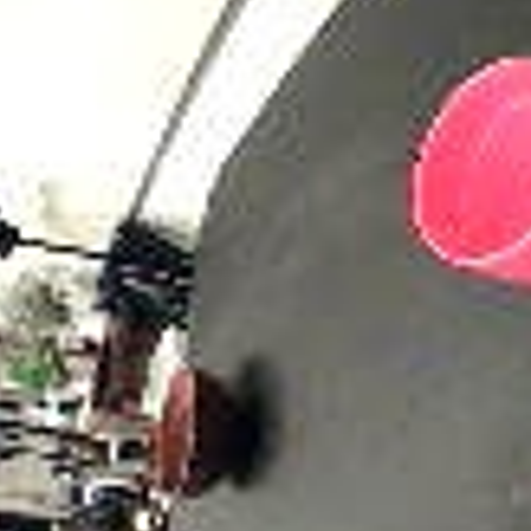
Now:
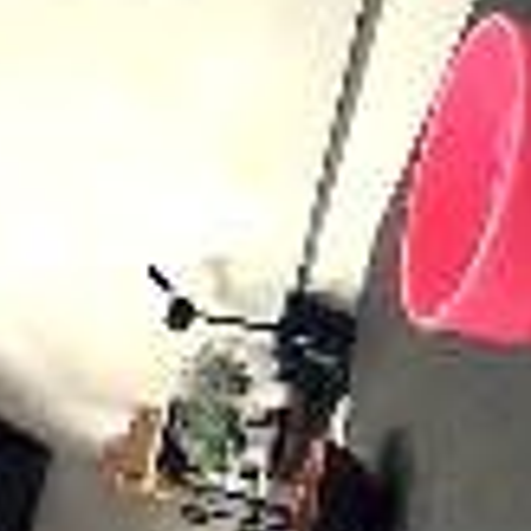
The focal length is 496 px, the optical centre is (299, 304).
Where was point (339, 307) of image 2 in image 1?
[170, 237]
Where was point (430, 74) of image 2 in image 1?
[302, 39]
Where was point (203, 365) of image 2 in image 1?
[22, 294]
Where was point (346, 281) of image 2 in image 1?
[178, 213]
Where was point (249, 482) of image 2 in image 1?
[67, 416]
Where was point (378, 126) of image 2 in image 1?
[237, 76]
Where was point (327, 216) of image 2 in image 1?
[168, 151]
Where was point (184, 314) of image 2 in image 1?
[9, 241]
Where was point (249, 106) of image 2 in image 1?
[114, 28]
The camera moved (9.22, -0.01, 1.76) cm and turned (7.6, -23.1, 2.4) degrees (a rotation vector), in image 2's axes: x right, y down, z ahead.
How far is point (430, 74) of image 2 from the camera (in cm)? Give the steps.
Match in image 1: (302, 39)
Lens distortion: too large to triangulate
Depth ≈ 74.9 cm
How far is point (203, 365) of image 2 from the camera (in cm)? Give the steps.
Match in image 1: (22, 294)
Lens distortion: too large to triangulate
Depth ≈ 179.6 cm
